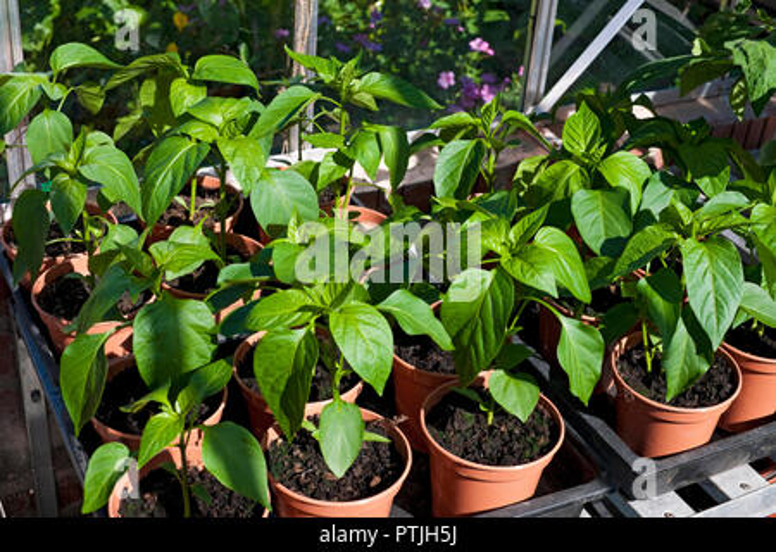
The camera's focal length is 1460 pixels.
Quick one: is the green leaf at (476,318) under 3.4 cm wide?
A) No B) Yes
A
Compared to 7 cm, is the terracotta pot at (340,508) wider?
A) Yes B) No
A
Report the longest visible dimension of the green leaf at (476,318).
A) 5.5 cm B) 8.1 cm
B
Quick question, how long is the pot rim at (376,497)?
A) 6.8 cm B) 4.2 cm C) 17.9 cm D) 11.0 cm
D
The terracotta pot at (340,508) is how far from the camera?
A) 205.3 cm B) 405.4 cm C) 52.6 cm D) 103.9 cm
D
